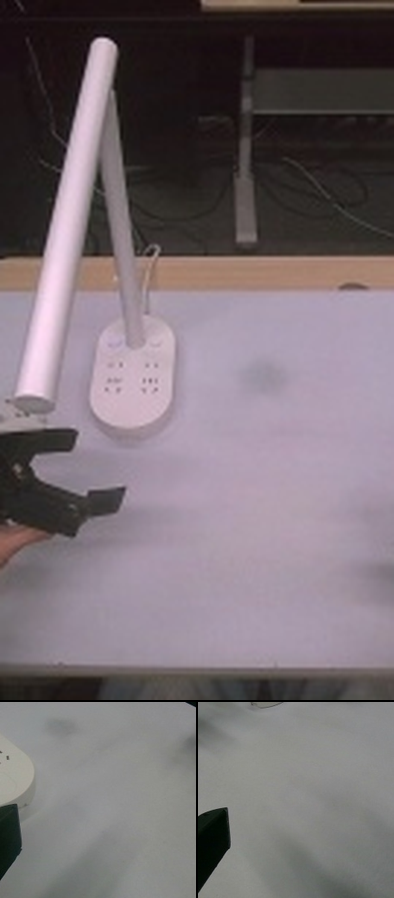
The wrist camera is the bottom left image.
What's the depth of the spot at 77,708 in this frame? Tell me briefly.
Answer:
About 37.7 cm.
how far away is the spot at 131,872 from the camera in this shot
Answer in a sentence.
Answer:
That's 20.4 cm.
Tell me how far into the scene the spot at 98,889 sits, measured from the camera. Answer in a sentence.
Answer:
The camera is 18.5 cm from the spot at 98,889.
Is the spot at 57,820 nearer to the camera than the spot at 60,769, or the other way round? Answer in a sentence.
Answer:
I'd say the spot at 57,820.
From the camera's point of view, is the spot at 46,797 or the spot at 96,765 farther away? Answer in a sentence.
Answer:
The spot at 96,765 is the more distant one.
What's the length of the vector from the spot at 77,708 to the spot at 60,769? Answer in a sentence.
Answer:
It's about 17.9 cm.
